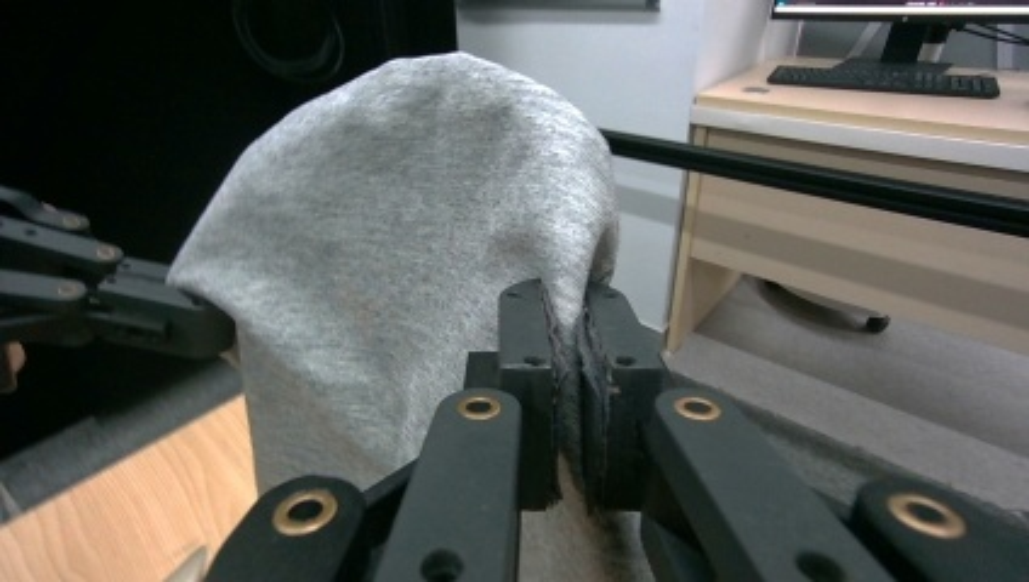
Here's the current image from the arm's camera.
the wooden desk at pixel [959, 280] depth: 40.4 inches
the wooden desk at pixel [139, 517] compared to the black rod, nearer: The wooden desk
